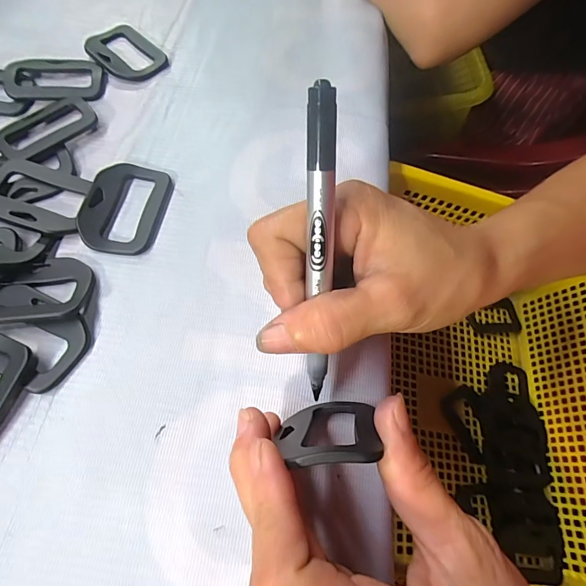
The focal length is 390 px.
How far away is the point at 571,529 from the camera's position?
30.7cm

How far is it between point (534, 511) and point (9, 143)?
46.1 centimetres

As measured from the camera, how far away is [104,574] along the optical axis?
6.11 inches

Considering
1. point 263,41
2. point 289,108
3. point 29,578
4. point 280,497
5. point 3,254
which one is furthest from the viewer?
point 263,41

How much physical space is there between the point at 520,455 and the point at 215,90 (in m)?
0.381

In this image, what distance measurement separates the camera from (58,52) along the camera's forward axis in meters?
0.289

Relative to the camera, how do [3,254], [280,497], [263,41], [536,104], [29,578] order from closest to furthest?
[280,497] → [29,578] → [3,254] → [263,41] → [536,104]

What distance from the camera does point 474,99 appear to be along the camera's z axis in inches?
19.58

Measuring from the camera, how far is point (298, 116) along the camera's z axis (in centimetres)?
26.8

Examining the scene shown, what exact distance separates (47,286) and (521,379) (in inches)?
15.51

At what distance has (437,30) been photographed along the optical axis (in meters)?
0.311

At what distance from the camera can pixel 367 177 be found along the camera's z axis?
0.259 m

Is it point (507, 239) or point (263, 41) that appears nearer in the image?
point (507, 239)

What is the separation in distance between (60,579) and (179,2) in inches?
15.51

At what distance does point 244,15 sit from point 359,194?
26.0cm

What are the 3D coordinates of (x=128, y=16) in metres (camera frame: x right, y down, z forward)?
(-0.129, -0.218, 0.313)

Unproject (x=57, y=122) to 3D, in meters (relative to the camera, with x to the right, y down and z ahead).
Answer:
(-0.151, -0.110, 0.255)

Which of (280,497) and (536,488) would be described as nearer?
(280,497)

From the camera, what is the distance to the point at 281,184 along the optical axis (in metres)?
0.245

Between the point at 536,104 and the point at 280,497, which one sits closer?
the point at 280,497

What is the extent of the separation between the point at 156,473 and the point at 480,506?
269 millimetres

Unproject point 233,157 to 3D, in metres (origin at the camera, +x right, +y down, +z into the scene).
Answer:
(-0.038, -0.087, 0.254)

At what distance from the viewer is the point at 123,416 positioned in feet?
0.598
